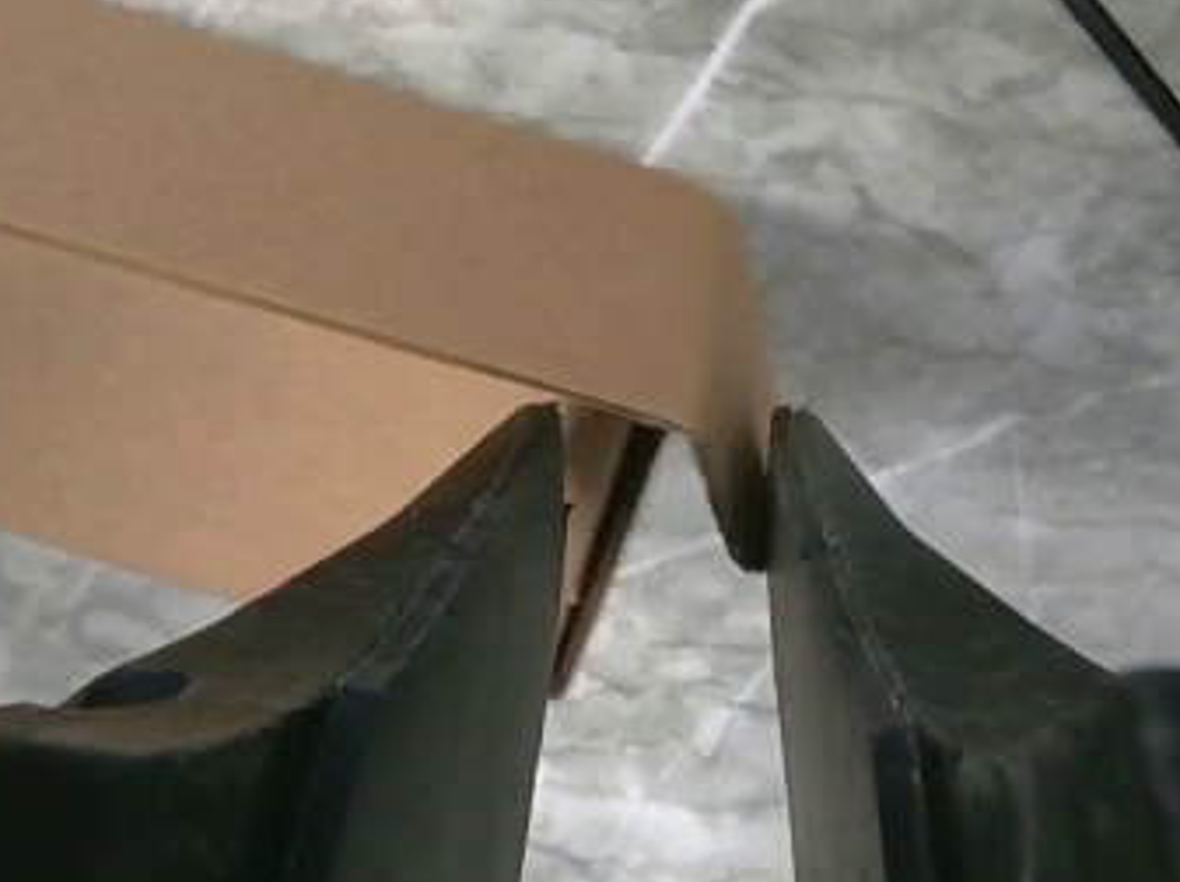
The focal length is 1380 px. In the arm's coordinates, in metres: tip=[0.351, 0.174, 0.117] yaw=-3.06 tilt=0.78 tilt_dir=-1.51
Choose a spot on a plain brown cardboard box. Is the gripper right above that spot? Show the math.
Plain brown cardboard box: at (166, 369)
Going straight down, the gripper lands at: (660, 443)
Gap right in the image ~ -0.078 m
Gap up in the image ~ -0.004 m
Image right, in the arm's axes = (cos(yaw), sin(yaw)) = (cos(-3.06), sin(-3.06)) = (-0.997, -0.082)
Image up, in the arm's axes = (-sin(yaw), cos(yaw)) = (0.082, -0.997)
Move = gap right * image right + gap up * image up = -0.078 * (-0.997, -0.082) + (-0.004) * (0.082, -0.997) = (0.077, 0.010) m
Goal = tip + move = (0.351, 0.174) + (0.077, 0.010) = (0.428, 0.184) m
Length of the move = sqrt(0.077**2 + 0.010**2) = 0.078 m
Lined up (within 0.02 m)? 0.078 >= 0.02, so no
